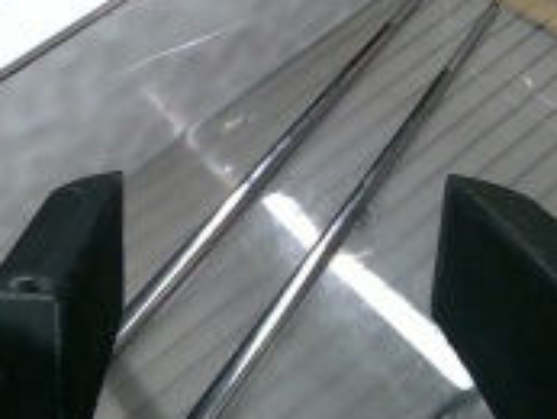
Find the distance between the spot at pixel (368, 43) and the camera. Give it in centimetres.
29.0 centimetres
Is the camera more than 20 centimetres away from the spot at pixel (259, 185)?
Yep
Depth reading at the spot at pixel (313, 391)? Give it in centimetres.
22.0 centimetres
